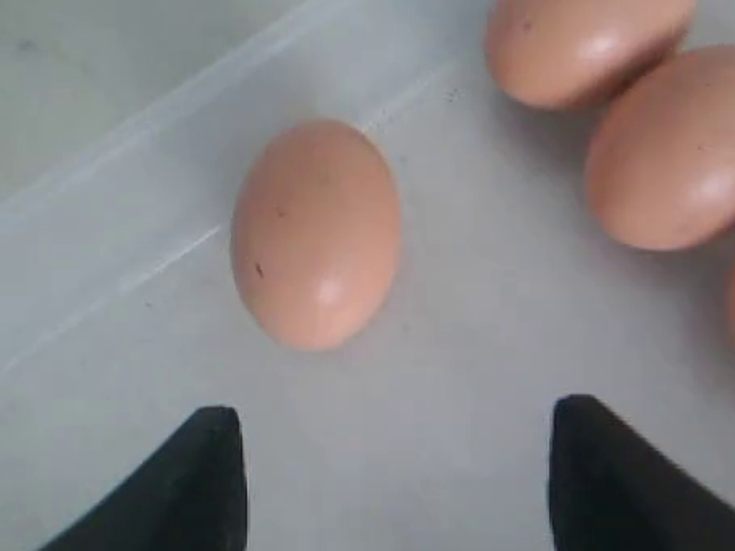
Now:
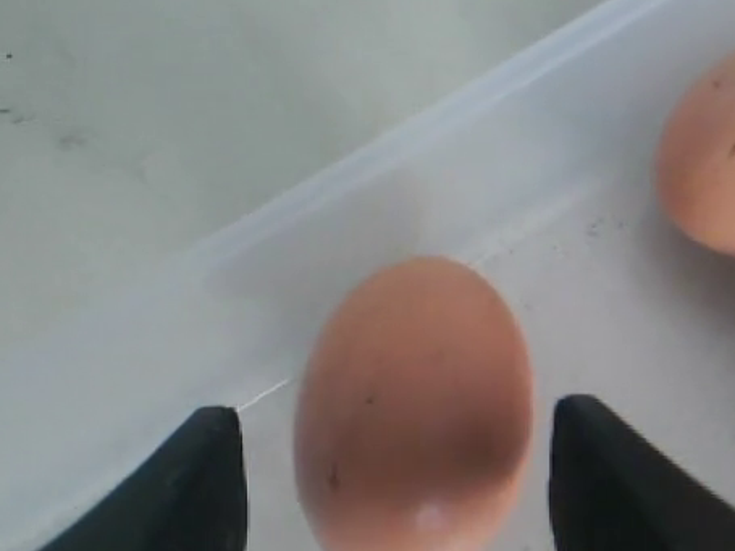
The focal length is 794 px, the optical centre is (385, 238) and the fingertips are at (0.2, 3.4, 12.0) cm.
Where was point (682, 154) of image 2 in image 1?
[497, 31]
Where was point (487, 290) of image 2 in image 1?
[367, 143]
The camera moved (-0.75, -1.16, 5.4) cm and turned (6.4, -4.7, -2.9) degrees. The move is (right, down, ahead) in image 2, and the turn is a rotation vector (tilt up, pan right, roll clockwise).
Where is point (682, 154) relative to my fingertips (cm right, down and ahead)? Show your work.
Same point in image 1: (497, 31)
Lens distortion: small
With the camera's turn undone = (497, 31) rotated by (-6.4, 4.7, 2.9) degrees = (569, 128)
Parallax in x = 569 - 682 = -113 px
Pixels from centre = 569 - 385 = 184 px
Depth = (focal length * move right - pixels from centre * move ahead) / parallax = (794 * (-0.75) - 184 * 5.4) / (-113) = (-595.5 - 993.6) / (-113) = -1589.1 / (-113) = 14.1 cm
Right of the camera = (x - centre x) * depth / focal length = (682 - 385) * 14.1 / 794 = 5.3 cm
Down from the camera = (y - centre y) * depth / focal length = (154 - 238) * 14.1 / 794 = -1.5 cm
From the fingertips = (right, down, depth) - fingertips = (5.3, -1.5, 14.1) - (0.2, 3.4, 12.0) = (5.1, -4.9, 2.1) cm
If I closed now, would that point be between the fingertips? no
